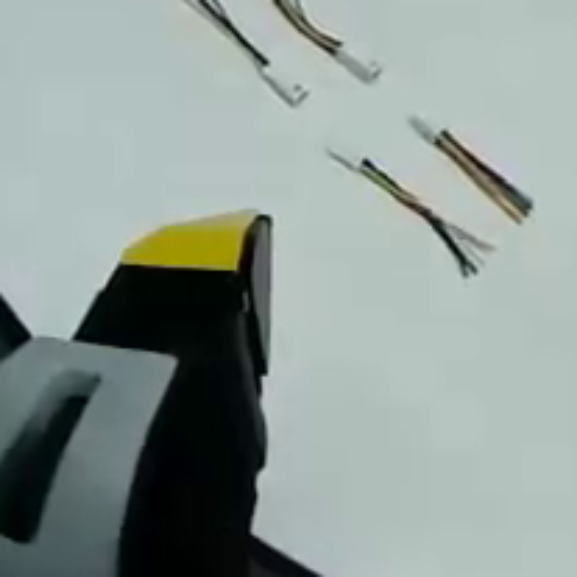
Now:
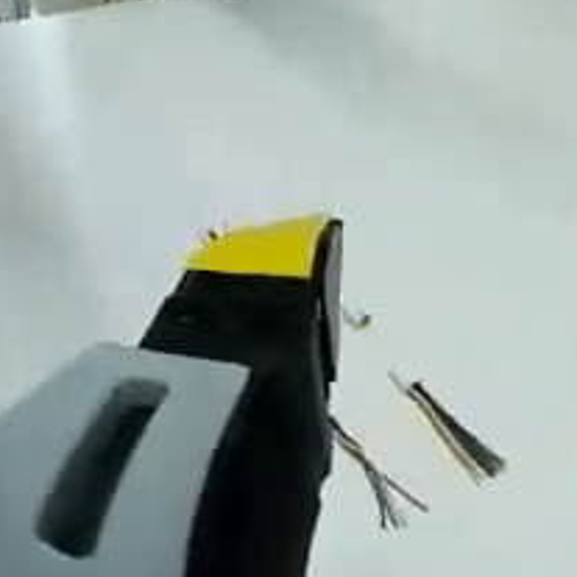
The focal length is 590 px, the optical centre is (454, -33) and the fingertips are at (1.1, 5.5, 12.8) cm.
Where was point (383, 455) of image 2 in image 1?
[432, 196]
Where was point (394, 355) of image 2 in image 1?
[407, 100]
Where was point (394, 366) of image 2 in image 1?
[413, 113]
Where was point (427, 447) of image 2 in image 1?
[468, 191]
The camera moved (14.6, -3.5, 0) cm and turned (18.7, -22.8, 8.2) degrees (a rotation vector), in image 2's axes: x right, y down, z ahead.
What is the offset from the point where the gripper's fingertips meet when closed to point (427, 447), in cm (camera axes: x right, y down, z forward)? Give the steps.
In image 1: (468, 191)
Lens distortion: noticeable, but triangulation still works here
Corrected for the turn = (468, 191) rotated by (-18.7, 22.8, -8.2) degrees = (817, 477)
Disparity in x = 817 - 427 = 390 px
Pixels from centre = 817 - 454 = 363 px
Depth = (focal length · move right - pixels from centre · move ahead) / disparity = (590 · 14.6 - 363 · 0) / 390 = (8614 - 0) / 390 = 8614 / 390 = 22.1 cm
Right of the camera ≈ -1.3 cm
Down from the camera ≈ 23.9 cm
Offset = (right, down, depth) - fingertips = (-1.3, 23.9, 22.1) - (1.1, 5.5, 12.8) = (-2.4, 18.4, 9.3) cm
Is that point where the fingertips would close? no
